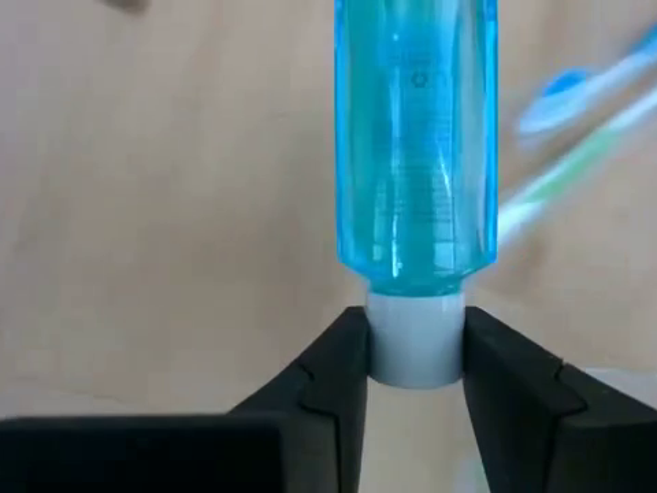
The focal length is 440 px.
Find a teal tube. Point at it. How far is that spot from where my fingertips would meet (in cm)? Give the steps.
Where the fingertips would meet: pixel (411, 324), depth ≈ 10.9 cm
Teal tube: pixel (416, 137), depth ≈ 8.0 cm
Forward = object depth - fingertip depth = 8.0 - 10.9 = -2.9 cm
Right of the fingertips ≈ -0.2 cm
Down from the fingertips ≈ -3.9 cm
Straight-line distance = √(forward² + right² + down²) = √((-2.9)² + (-0.2)² + (-3.9)²) = 4.9 cm
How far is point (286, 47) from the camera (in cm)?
14.6
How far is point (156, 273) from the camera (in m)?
0.14
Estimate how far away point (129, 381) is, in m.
0.14
